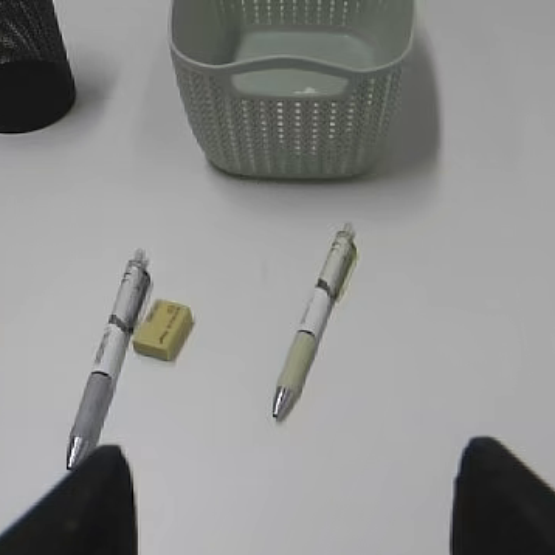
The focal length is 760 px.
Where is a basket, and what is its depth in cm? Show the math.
Position in the image: (290, 84)
Opposite edges: (180, 89), (400, 89)
Size in pixels = 400 - 180 = 220 px
Real size: about 13.1 cm
Depth = focal length * real size / size in pixels = 760 * 13.1 / 220 = 45.3 cm
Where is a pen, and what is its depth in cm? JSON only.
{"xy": [341, 256], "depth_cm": 44.7}
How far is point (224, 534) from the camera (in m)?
0.353
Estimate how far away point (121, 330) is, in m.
0.415
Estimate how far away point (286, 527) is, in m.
0.354
